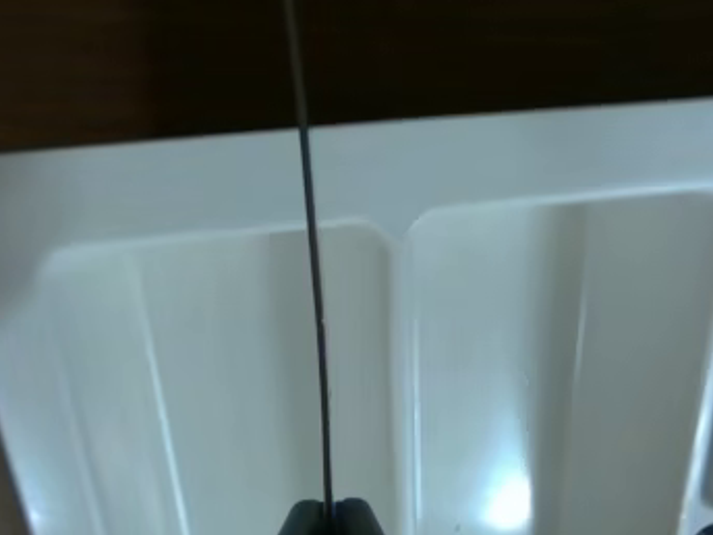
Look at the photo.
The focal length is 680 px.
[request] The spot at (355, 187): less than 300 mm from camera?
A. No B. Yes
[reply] B.
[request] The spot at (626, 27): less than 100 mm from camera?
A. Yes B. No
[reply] B.
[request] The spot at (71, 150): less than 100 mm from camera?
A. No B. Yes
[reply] A.
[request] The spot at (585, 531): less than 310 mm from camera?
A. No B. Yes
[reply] B.
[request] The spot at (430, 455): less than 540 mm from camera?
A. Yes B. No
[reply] A.
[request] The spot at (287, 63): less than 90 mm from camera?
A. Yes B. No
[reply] B.
